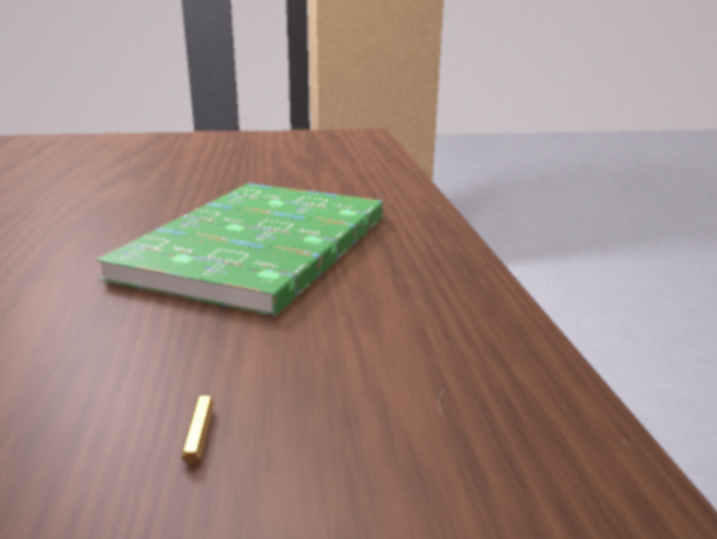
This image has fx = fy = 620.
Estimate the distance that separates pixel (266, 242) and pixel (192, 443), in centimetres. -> 21.3 cm.
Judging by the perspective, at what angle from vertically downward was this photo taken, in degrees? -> 66 deg.
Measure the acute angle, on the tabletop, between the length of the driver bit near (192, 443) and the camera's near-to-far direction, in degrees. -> 4 deg.
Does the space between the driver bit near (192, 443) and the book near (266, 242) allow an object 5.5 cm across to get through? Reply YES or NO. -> YES.
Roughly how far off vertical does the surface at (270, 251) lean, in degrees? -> 90 deg.
